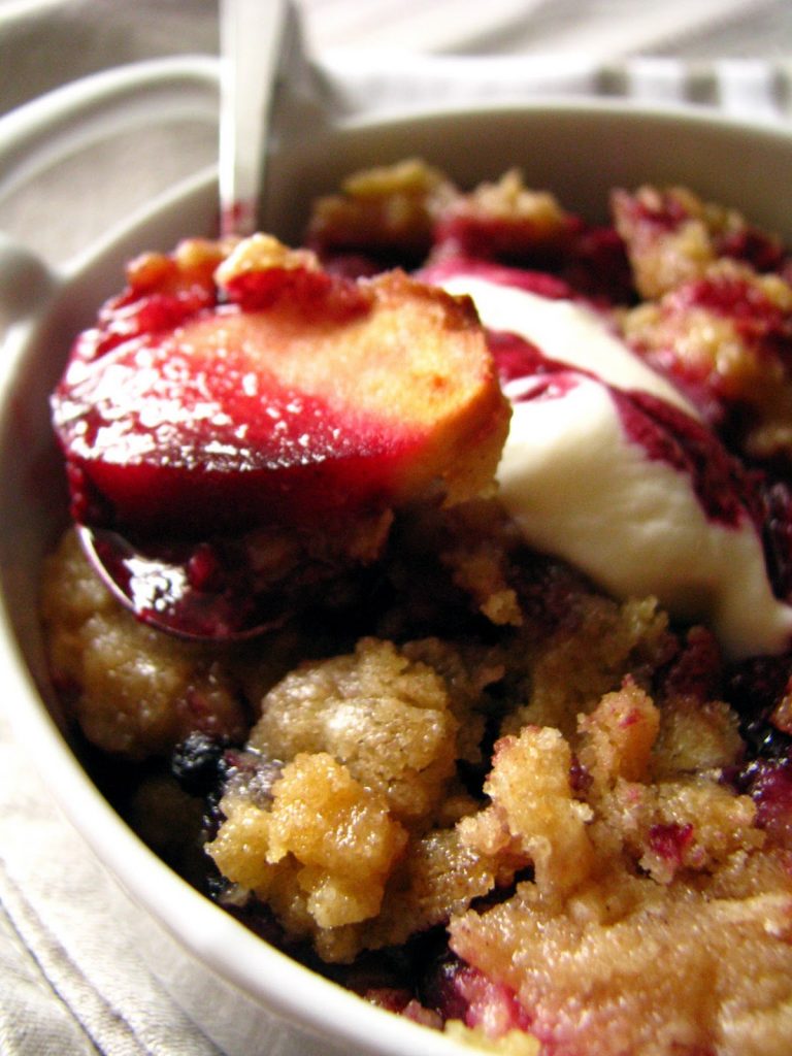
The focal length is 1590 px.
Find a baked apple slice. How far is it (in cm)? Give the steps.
Pixel: (271, 403)
Endpoints: (56, 426), (496, 385)
Span in the image = sqrt((496 - 56)^2 + (426 - 385)^2) = 442 px
Physical span ≈ 5.2 cm
Distance = focal length * physical span / span in the image = 1590 * 5.2 / 442 = 18.7 cm
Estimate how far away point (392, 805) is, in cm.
17.1
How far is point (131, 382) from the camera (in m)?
0.19
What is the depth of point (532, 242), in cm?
24.0
